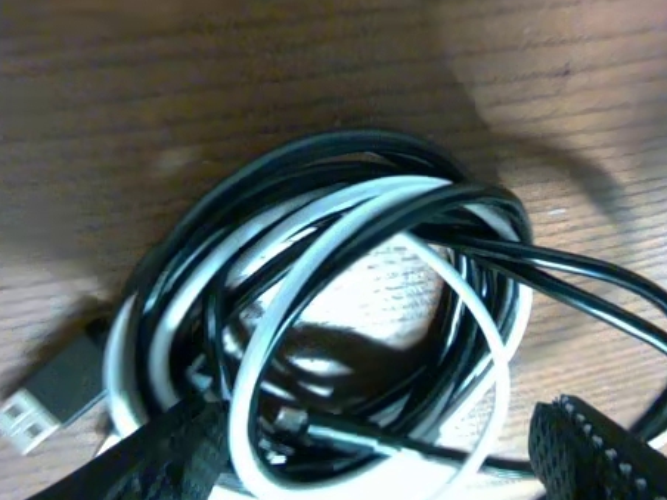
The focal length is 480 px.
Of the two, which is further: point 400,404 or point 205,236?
point 400,404

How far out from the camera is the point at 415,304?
129 mm

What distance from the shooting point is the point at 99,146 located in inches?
3.91

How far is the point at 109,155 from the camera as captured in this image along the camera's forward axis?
0.100 meters

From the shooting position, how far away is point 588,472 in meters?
0.074

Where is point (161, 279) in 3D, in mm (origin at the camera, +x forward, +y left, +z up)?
(97, 33, -6)

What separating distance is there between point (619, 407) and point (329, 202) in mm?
144

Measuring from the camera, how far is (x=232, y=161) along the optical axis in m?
0.105

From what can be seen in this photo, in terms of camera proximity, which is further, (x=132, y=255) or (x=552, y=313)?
(x=552, y=313)

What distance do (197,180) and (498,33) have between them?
2.87 inches

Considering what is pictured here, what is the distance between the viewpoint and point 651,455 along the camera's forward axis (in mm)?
63

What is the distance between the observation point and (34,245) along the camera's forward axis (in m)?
0.105

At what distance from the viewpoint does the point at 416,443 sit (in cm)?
11.9

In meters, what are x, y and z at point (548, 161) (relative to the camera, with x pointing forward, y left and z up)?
(0.118, -0.055, 0.023)

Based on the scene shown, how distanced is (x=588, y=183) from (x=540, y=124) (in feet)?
0.079

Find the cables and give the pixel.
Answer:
[351,241]

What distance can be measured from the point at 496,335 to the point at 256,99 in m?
0.076

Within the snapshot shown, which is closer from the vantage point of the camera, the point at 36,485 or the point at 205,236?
the point at 205,236
